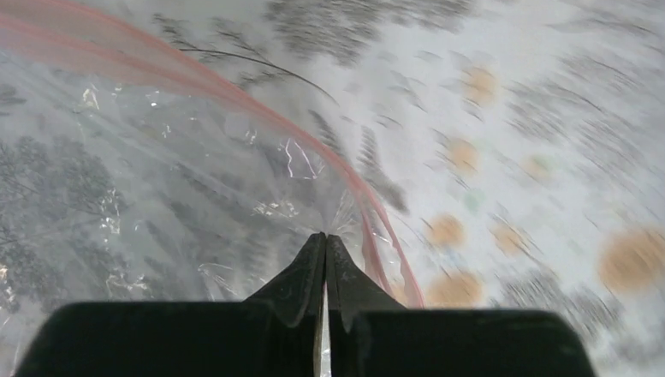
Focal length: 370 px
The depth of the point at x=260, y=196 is 7.5in.
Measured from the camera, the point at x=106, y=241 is 7.6in away.
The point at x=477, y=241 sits 8.0in from the camera.
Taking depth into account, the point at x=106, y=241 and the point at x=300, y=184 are 4.2in apart.
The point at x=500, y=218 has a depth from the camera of 7.9in.
